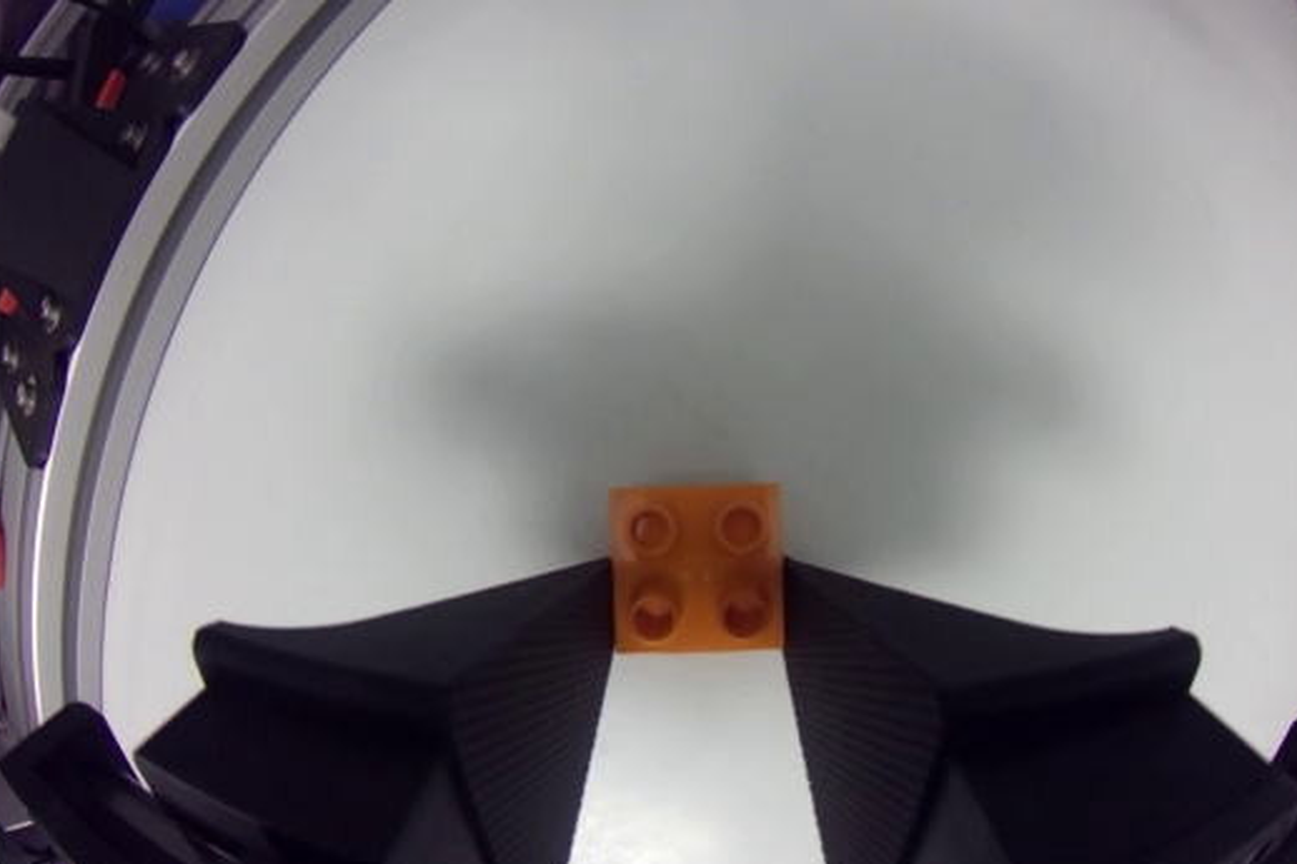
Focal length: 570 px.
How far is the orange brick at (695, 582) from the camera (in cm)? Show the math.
Real span: about 3.0 cm
Edges: (694, 487), (697, 650)
Span in the image = sqrt((697 - 694)^2 + (650 - 487)^2) = 163 px
Distance from the camera = focal length * real span / span in the image = 570 * 3.0 / 163 = 10.5 cm
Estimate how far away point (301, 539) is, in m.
0.120
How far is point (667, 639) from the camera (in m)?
0.095
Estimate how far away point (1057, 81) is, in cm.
14.4
